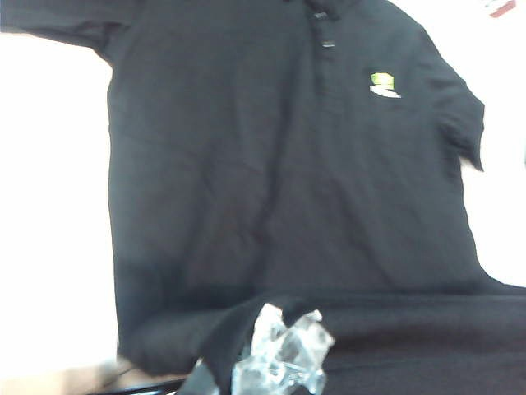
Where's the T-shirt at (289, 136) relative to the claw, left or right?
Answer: Right
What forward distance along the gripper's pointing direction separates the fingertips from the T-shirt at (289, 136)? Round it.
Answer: 29 cm
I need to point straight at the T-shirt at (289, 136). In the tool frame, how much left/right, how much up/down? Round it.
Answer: Right 3 cm and down 4 cm
